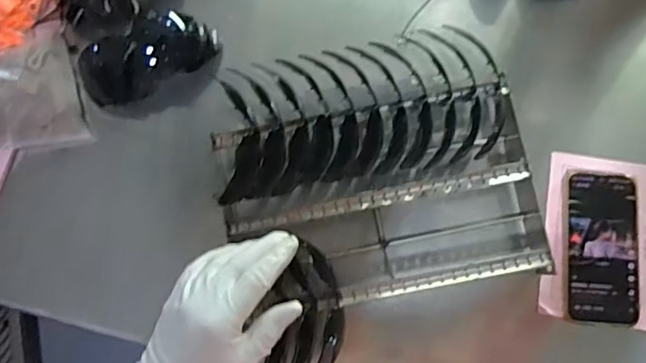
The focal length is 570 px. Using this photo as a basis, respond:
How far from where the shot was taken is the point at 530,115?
2.790ft

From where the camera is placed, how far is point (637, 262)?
0.598 meters

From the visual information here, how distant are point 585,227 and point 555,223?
0.030m

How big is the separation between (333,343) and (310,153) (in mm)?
179

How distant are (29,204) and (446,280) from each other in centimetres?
45.6

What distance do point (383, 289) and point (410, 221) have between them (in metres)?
0.099

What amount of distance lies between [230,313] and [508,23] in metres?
0.502

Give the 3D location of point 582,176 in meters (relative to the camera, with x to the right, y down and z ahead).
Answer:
(0.279, -0.005, 0.616)

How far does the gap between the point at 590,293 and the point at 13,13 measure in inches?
26.67

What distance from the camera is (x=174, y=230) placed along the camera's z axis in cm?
65.2

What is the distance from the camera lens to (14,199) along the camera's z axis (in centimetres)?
63.1

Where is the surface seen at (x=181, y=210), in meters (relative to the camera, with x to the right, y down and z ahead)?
(-0.161, 0.033, 0.653)

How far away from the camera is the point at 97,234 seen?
64.6 cm

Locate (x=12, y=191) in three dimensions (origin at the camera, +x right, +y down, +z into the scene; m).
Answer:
(-0.342, 0.011, 0.631)

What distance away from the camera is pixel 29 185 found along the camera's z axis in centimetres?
63.3

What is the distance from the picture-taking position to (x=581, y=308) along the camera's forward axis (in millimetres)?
593

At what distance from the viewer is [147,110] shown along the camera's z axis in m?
0.645

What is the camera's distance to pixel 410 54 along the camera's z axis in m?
0.636
